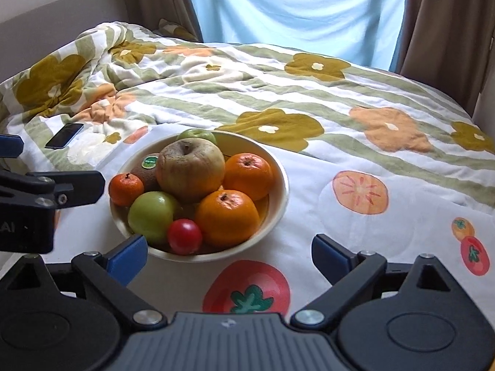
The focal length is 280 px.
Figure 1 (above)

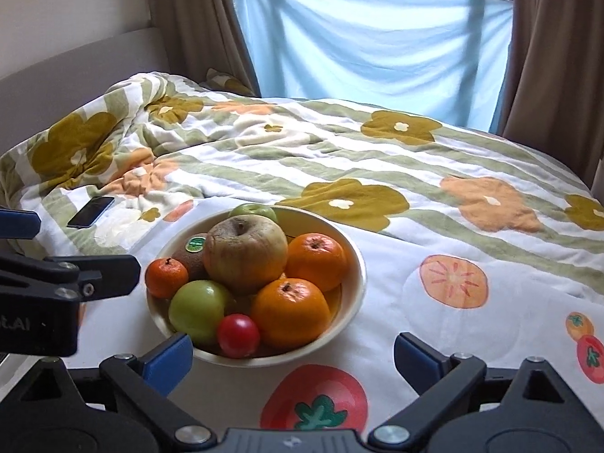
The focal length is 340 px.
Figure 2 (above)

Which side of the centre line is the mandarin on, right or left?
left
